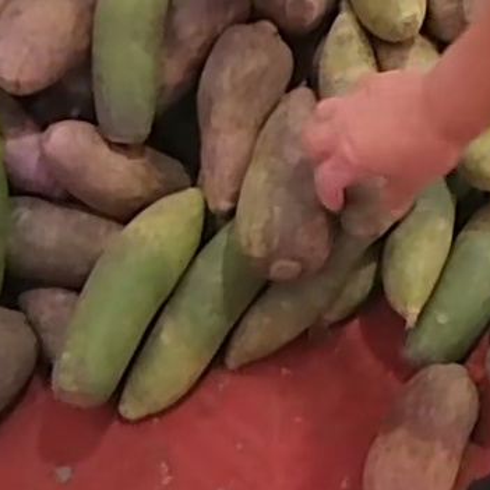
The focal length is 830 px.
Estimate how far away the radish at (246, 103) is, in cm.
68.2
